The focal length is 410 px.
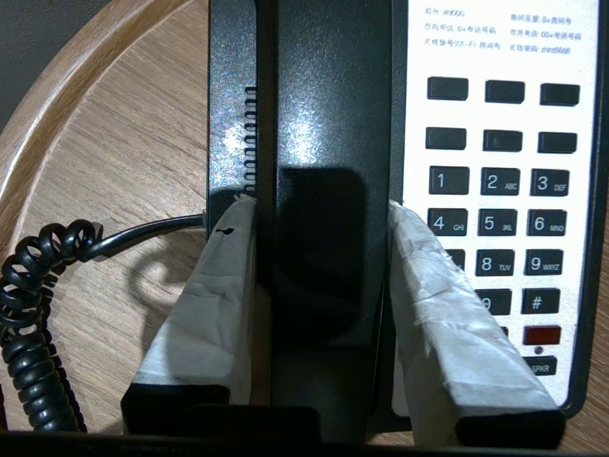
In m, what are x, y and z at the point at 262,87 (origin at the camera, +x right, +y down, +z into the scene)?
(-0.010, -0.035, 0.102)

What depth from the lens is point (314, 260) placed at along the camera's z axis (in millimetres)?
98

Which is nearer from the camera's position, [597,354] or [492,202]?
[492,202]

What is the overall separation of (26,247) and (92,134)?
5.6cm

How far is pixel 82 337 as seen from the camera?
0.569 feet

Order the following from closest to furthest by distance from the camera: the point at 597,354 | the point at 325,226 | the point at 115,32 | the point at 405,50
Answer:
1. the point at 325,226
2. the point at 405,50
3. the point at 115,32
4. the point at 597,354

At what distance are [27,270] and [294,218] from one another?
0.129 metres

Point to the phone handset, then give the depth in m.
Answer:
[328,126], 0.099 m

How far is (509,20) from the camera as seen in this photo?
0.158 m

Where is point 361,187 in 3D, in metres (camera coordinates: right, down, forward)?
(0.014, -0.010, 0.099)

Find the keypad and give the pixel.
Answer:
[499, 223]

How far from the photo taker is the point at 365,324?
0.329 ft

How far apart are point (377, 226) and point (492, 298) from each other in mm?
86

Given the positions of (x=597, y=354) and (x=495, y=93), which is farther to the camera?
(x=597, y=354)

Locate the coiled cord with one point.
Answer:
[33,317]

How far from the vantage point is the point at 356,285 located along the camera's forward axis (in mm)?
100

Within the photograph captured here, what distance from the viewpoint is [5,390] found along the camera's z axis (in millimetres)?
166

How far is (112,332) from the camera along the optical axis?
6.94 inches

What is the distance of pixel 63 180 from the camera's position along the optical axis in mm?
176

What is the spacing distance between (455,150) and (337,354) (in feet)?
0.310
